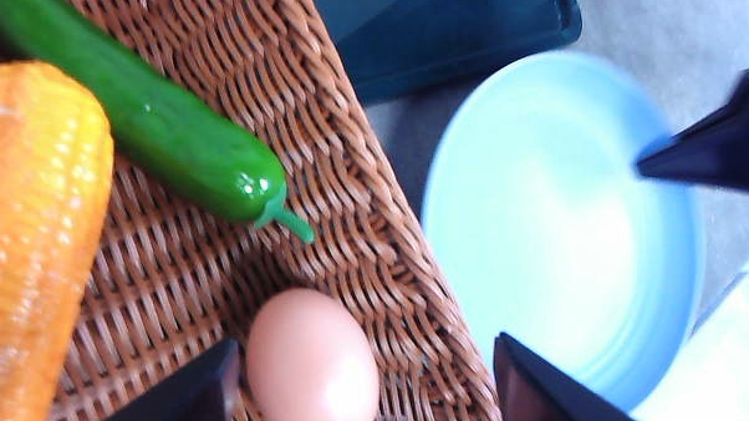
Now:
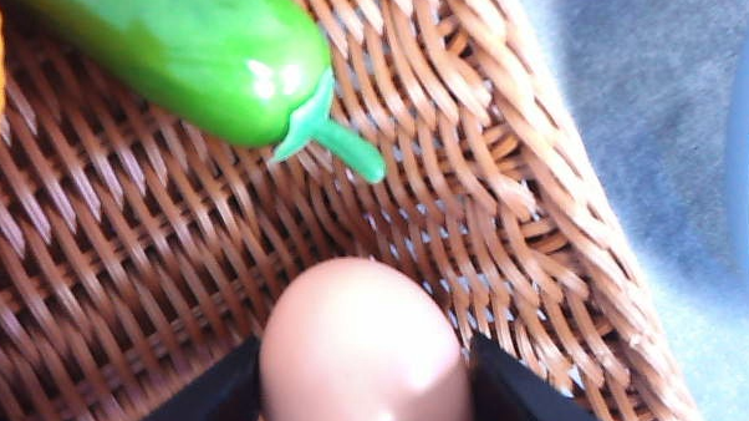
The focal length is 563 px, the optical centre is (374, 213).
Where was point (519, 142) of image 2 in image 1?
[386, 221]
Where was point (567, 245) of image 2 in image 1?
[414, 278]
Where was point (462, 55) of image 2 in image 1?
[355, 176]
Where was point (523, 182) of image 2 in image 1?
[390, 244]
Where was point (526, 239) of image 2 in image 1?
[393, 276]
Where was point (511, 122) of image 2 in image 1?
[382, 211]
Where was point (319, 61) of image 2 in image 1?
[279, 177]
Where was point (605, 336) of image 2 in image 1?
[437, 331]
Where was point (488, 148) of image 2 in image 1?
[370, 226]
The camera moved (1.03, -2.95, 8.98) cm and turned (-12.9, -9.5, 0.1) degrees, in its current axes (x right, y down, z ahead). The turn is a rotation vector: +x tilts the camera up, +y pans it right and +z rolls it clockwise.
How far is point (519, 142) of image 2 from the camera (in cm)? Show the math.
Same point in image 1: (386, 221)
Lens distortion: small
Without the rotation = (386, 221) rotated by (12.9, 9.5, -0.1) degrees = (482, 91)
Disparity in y = 91 - 142 = -51 px
Pixels from centre = 91 - 213 = -122 px
Depth = (focal length · move down - pixels from centre · move ahead) / disparity = (563 · (-2.95) - (-122) · 8.98) / (-51) = (-1660.85 - (-1095.56)) / (-51) = -565.29 / (-51) = 11.1 cm
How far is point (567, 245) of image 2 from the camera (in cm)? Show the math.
Same point in image 1: (414, 278)
Lens distortion: small
Without the rotation = (414, 278) rotated by (12.9, 9.5, -0.1) degrees = (510, 150)
Disparity in y = 150 - 245 = -95 px
Pixels from centre = 150 - 213 = -63 px
Depth = (focal length · move down - pixels from centre · move ahead) / disparity = (563 · (-2.95) - (-63) · 8.98) / (-95) = (-1660.85 - (-565.74)) / (-95) = -1095.11 / (-95) = 11.5 cm
